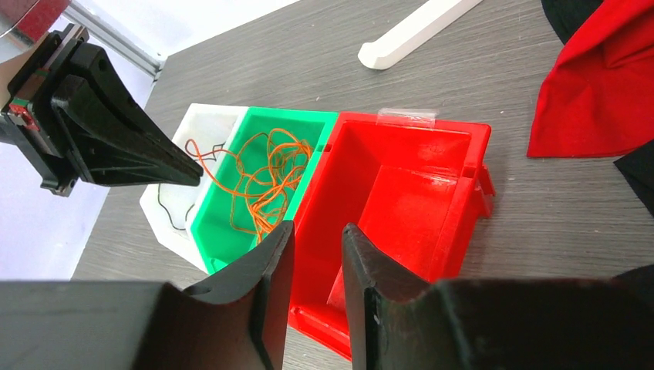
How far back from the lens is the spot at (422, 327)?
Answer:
4.2 cm.
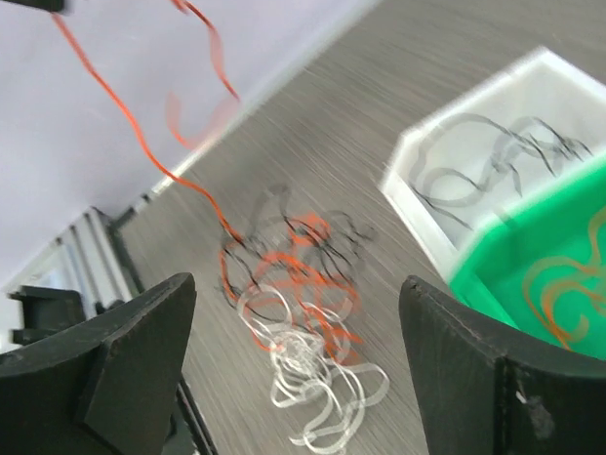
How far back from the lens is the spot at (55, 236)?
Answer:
67.2 cm.
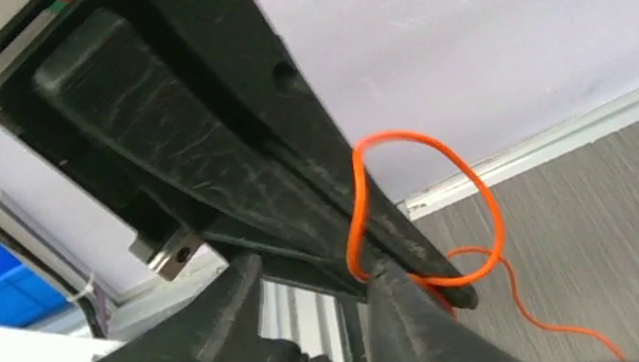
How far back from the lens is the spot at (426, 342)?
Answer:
9.0 cm.
